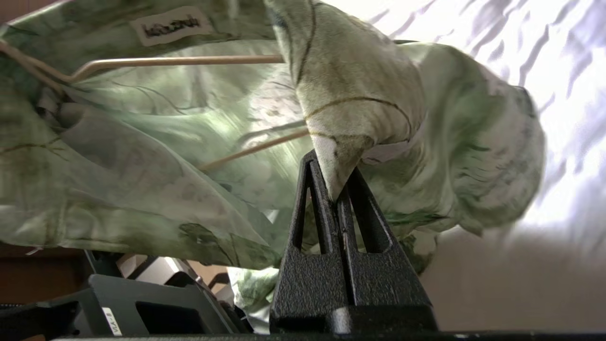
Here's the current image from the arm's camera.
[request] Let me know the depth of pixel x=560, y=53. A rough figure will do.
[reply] 0.41 m
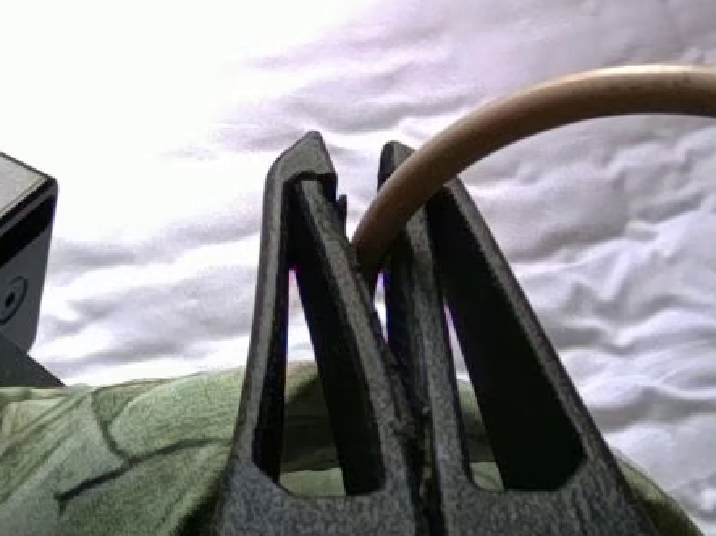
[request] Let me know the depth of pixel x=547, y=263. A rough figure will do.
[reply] 0.71 m
